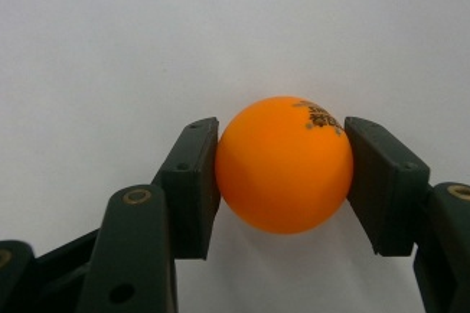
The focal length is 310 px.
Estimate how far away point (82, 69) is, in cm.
13.4
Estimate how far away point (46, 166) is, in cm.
13.2
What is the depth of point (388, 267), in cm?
11.6
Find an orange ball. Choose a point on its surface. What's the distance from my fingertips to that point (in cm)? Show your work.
Where the fingertips would meet: pixel (283, 168), depth ≈ 11.2 cm
Orange ball: pixel (283, 157), depth ≈ 8.3 cm
Forward = object depth - fingertip depth = 8.3 - 11.2 = -2.9 cm
Right of the fingertips ≈ -0.2 cm
Down from the fingertips ≈ -0.4 cm
Distance = √(forward² + right² + down²) = √((-2.9)² + (-0.2)² + (-0.4)²) = 2.9 cm
